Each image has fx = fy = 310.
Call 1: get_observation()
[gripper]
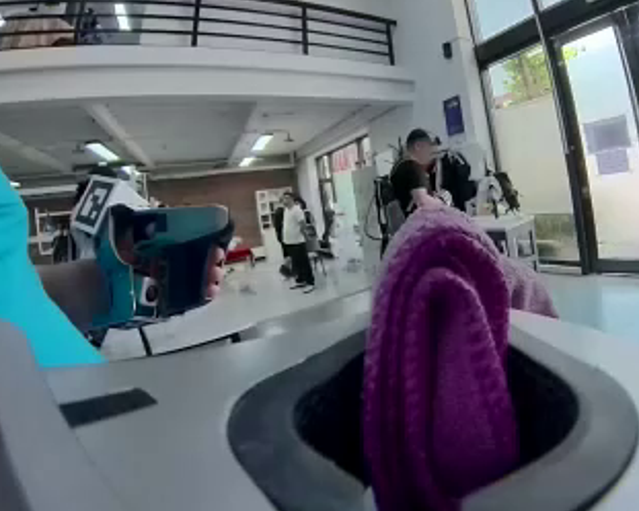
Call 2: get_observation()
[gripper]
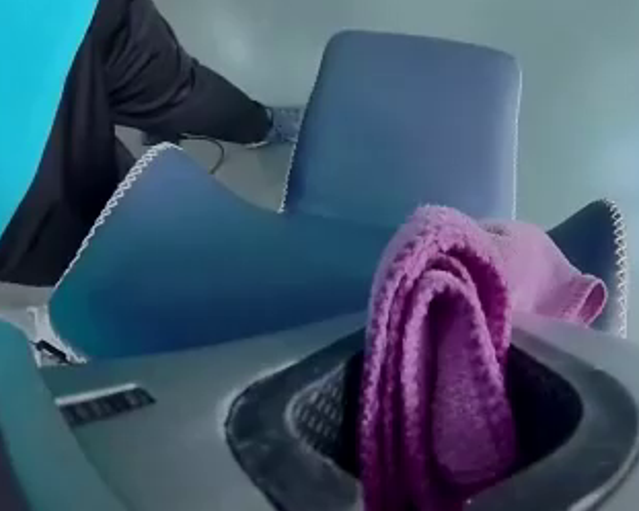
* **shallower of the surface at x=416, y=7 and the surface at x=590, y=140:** The surface at x=590, y=140.
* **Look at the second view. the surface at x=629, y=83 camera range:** 62 cm.
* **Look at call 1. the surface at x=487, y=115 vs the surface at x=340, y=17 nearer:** The surface at x=487, y=115.
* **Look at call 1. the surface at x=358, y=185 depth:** 472 cm.
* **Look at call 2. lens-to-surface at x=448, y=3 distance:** 82 cm.
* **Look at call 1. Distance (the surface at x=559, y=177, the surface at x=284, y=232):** 438 cm.
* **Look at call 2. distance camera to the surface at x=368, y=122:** 49 cm.
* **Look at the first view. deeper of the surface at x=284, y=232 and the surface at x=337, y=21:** The surface at x=284, y=232.
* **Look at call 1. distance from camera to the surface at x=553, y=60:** 195 cm.
